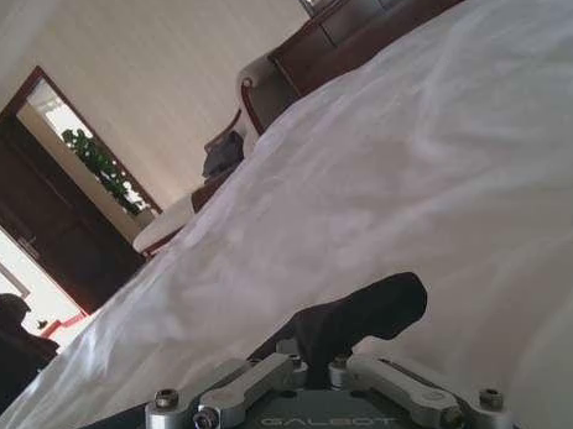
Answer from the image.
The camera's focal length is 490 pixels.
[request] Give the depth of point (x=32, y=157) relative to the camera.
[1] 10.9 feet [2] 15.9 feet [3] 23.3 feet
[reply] 2
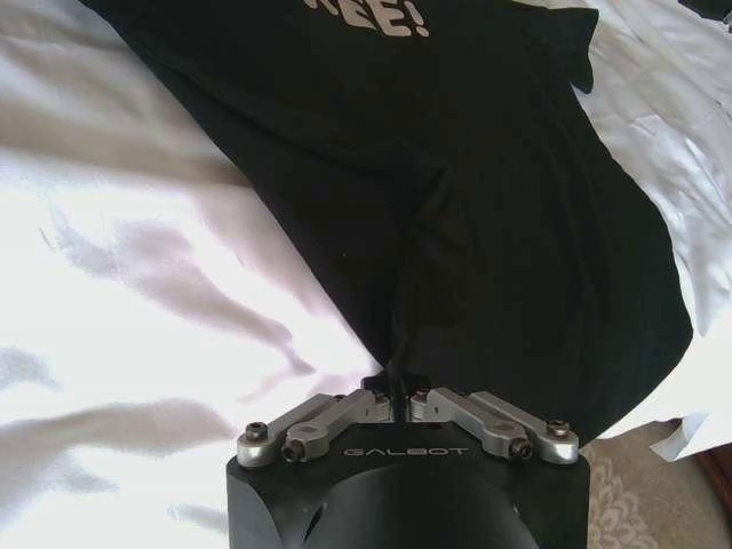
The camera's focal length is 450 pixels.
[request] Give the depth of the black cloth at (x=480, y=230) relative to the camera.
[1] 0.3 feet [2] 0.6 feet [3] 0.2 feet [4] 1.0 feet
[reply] 4
